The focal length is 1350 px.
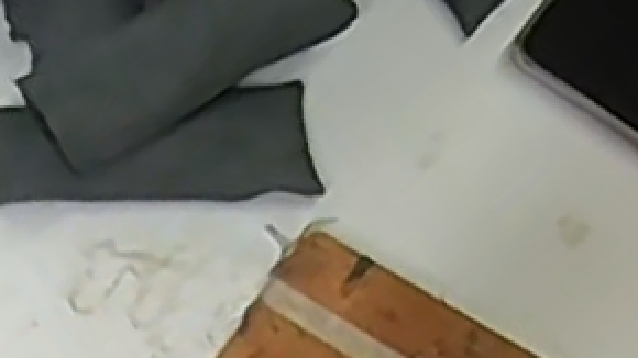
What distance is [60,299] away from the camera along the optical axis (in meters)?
0.434

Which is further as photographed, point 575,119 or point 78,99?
point 575,119

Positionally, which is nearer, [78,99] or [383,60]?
[78,99]

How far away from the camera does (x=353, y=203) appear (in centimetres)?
45.1

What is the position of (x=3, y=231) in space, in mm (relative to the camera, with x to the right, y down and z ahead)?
(-101, 17, 442)

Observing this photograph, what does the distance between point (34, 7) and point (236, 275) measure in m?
0.112

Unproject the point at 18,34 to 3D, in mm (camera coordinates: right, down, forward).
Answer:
(-99, -48, 453)

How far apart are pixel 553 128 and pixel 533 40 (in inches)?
1.23

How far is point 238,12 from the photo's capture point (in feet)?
1.374

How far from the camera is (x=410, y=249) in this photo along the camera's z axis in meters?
0.446

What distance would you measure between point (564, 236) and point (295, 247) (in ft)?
0.301

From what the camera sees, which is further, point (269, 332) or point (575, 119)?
point (575, 119)

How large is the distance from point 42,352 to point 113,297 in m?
0.027

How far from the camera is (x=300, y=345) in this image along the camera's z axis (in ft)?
1.365

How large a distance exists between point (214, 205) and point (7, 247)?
0.067 metres

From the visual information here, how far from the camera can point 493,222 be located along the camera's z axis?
17.76 inches

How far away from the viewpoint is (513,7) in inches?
19.23

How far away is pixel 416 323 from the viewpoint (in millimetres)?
419

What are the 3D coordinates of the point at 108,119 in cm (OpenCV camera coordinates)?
(-6.3, -1.8, 40.9)

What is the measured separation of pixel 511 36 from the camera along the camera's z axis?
476 millimetres

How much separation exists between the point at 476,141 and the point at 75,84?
0.137 metres
